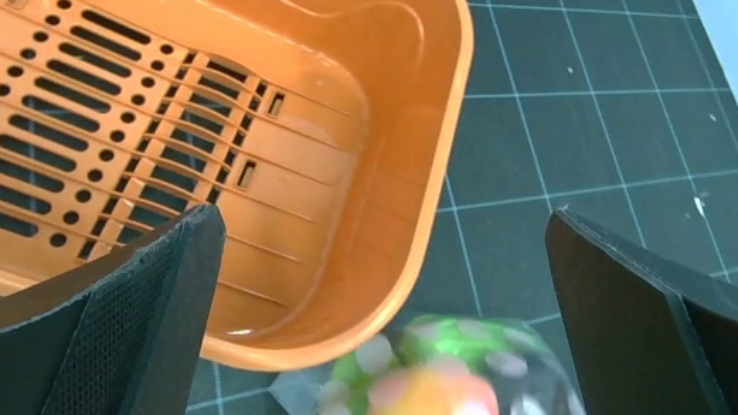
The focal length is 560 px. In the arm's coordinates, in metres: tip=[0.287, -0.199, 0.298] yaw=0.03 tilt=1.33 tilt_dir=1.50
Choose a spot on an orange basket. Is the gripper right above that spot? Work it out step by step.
Orange basket: at (184, 26)
Where the gripper would land: (242, 338)
Gap right in the image ≈ -0.070 m
Gap up in the image ≈ 0.227 m
Image right, in the arm's axes = (cos(yaw), sin(yaw)) = (cos(0.03), sin(0.03)) = (1.000, 0.030)
Image up, in the arm's axes = (-sin(yaw), cos(yaw)) = (-0.030, 1.000)
Move = gap right × image right + gap up × image up = -0.070 × (1.000, 0.030) + 0.227 × (-0.030, 1.000) = (-0.077, 0.225) m
Target = tip + move = (0.287, -0.199) + (-0.077, 0.225) = (0.210, 0.026) m
Distance to move = √((-0.077)² + 0.225²) = 0.238 m
Lined up (within 0.02 m)? 0.238 ≥ 0.02, so no
